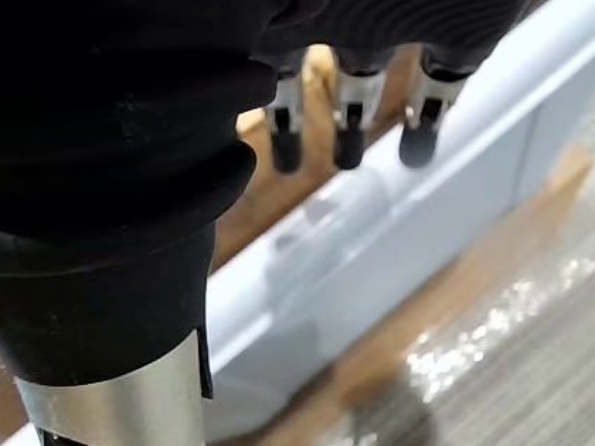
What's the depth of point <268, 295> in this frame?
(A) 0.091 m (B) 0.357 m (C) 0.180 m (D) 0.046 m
(C) 0.180 m
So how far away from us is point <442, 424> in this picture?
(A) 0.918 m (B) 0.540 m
(B) 0.540 m
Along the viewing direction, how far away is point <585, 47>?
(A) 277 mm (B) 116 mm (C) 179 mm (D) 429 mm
(C) 179 mm
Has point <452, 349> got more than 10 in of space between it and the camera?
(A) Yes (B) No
(A) Yes
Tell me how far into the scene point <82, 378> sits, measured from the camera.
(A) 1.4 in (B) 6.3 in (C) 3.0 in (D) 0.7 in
(C) 3.0 in
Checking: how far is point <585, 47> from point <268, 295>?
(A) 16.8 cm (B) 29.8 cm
(A) 16.8 cm
